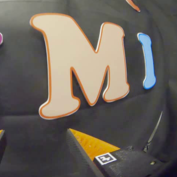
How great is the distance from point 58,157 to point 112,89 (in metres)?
0.35

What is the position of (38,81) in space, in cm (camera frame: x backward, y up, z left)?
(-30.8, 2.1, 13.5)

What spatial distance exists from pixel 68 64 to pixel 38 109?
17.4 centimetres

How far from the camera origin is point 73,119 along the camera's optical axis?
1.266ft

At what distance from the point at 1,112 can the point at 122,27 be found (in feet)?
1.99

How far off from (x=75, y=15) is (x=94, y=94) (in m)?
0.31

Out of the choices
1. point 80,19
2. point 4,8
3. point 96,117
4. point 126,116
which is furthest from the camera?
point 126,116

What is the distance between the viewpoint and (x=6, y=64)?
256mm

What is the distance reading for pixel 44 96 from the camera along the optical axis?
32.3cm

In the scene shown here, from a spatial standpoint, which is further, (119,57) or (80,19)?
(119,57)

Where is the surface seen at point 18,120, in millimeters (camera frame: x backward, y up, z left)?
(-295, -111, 194)

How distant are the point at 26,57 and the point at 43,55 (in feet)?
0.16

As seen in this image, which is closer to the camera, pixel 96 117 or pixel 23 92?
pixel 23 92

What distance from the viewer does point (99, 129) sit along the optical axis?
45.2 cm

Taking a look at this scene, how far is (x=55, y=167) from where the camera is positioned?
38.2cm

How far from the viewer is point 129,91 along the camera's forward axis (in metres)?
0.51

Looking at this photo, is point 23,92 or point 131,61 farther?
point 131,61

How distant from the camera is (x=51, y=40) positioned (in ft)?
1.00

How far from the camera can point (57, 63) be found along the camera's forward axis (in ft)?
1.06

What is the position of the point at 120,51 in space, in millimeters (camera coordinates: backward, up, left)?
(-457, 160, -139)

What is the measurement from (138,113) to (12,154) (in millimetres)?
587

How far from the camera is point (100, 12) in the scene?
1.344ft

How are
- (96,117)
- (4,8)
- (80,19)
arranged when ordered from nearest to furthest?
(4,8)
(80,19)
(96,117)
